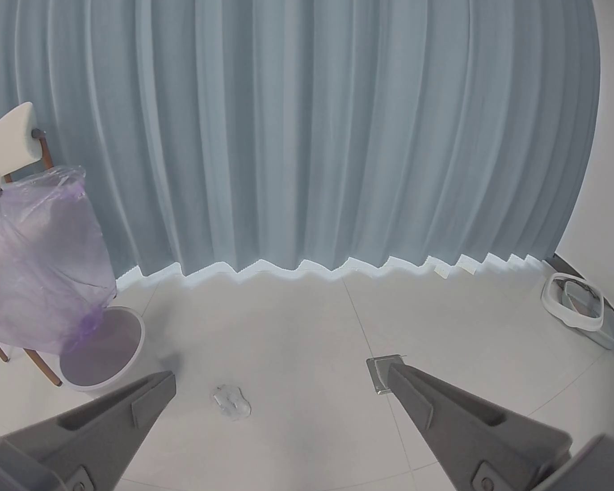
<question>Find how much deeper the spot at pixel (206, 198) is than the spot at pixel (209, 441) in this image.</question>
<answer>approximately 41.7 cm</answer>
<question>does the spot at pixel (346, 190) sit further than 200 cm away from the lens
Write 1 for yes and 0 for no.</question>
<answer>0</answer>
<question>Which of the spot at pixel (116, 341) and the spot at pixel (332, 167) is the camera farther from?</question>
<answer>the spot at pixel (332, 167)</answer>
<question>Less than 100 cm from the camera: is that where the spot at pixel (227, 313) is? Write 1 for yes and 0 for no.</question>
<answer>1</answer>
